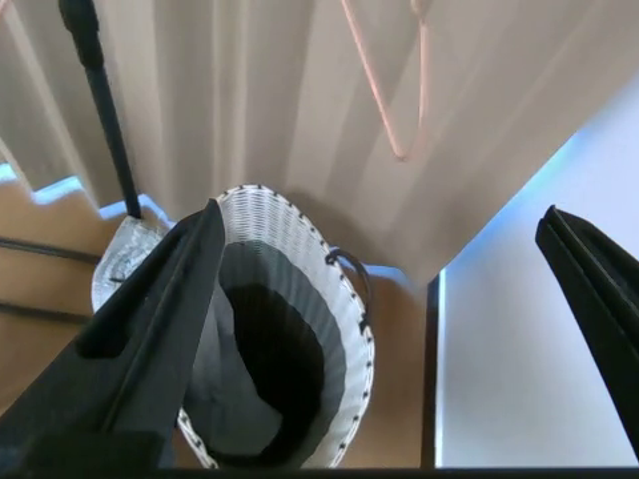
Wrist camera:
**The spot at <139, 117> — depth?
(1) 37 in (2) 21 in (3) 63 in**
1

**The spot at <377, 369>: how much farther than the spot at <226, 450>?
(1) 6 in (2) 3 in**
1

**Compute the depth of the spot at <8, 81> in camera coordinates.
(1) 34 in (2) 15 in (3) 10 in (4) 23 in**
1

**For this image, determine the depth of the spot at <234, 79>.
(1) 32 in (2) 17 in (3) 110 in (4) 60 in**
1

**How far does the spot at <465, 152> lie from the point of view of this shot?
(1) 33 in (2) 10 in (3) 61 in (4) 18 in**
1

